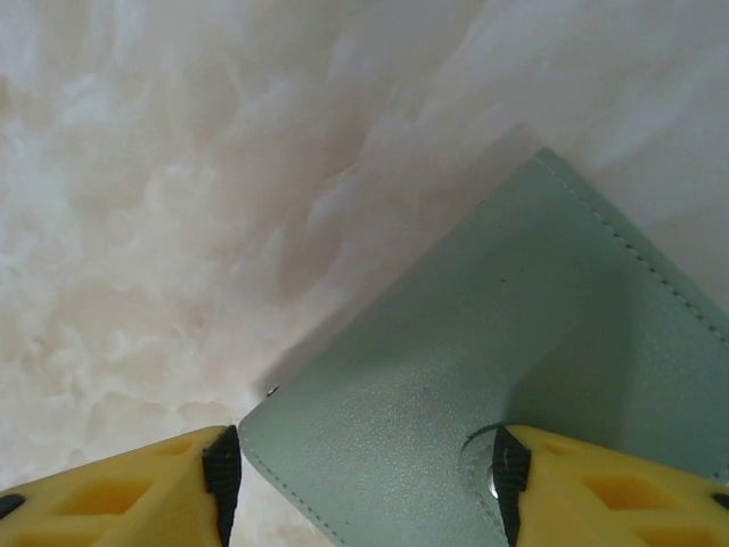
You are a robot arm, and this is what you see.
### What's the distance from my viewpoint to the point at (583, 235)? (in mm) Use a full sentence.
The estimated depth of the point at (583, 235) from the camera is 95 millimeters.

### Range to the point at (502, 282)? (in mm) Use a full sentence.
The estimated depth of the point at (502, 282) from the camera is 101 millimeters.

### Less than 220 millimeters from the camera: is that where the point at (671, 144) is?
Yes

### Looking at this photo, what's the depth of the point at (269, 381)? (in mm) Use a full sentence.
From where the picture was taken, the point at (269, 381) is about 132 millimeters away.

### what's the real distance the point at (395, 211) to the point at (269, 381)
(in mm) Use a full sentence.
Between the point at (395, 211) and the point at (269, 381), the distance is 63 millimeters.

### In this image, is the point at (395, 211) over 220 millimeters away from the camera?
No

